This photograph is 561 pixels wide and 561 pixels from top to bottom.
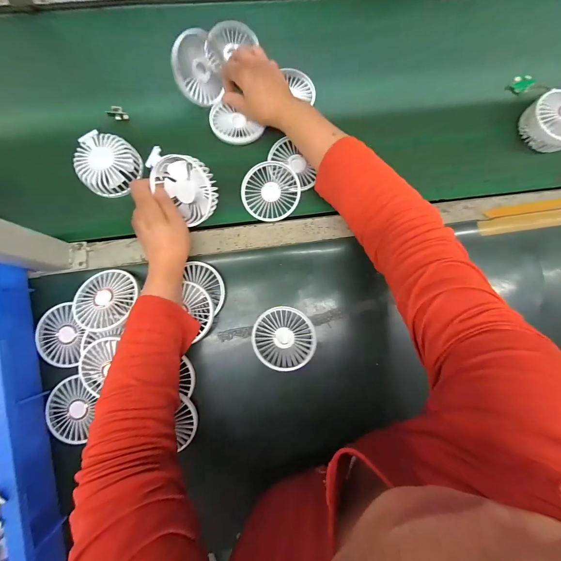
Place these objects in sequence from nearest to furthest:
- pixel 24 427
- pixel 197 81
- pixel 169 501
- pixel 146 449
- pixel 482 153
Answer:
1. pixel 169 501
2. pixel 146 449
3. pixel 24 427
4. pixel 197 81
5. pixel 482 153

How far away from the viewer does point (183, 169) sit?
0.364m

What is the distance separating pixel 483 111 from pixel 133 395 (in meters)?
0.688

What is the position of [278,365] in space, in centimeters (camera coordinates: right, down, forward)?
(-0.2, 11.7, 37.3)

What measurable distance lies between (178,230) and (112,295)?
0.437ft

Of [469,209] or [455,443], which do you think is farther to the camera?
[469,209]

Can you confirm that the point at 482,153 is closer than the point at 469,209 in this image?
No

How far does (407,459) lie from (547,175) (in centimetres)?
51.5

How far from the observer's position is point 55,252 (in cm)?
37.5

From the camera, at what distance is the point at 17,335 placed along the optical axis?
0.350 meters

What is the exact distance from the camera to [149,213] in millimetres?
349

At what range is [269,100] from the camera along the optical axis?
0.375 meters

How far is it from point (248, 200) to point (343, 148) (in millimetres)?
157

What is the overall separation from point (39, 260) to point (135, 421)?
24.7cm

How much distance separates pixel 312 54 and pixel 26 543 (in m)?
0.925

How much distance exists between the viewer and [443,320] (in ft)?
0.787

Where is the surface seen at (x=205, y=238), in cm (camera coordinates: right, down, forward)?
(-11.3, -6.3, 40.9)

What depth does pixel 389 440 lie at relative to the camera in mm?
260

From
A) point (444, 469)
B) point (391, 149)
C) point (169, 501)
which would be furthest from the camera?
point (391, 149)

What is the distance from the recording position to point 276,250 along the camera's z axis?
1.366 ft

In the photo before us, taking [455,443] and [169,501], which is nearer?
[455,443]

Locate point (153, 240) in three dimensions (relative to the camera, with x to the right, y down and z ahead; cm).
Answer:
(-15.9, -5.0, 34.0)

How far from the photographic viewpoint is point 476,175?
1.683ft
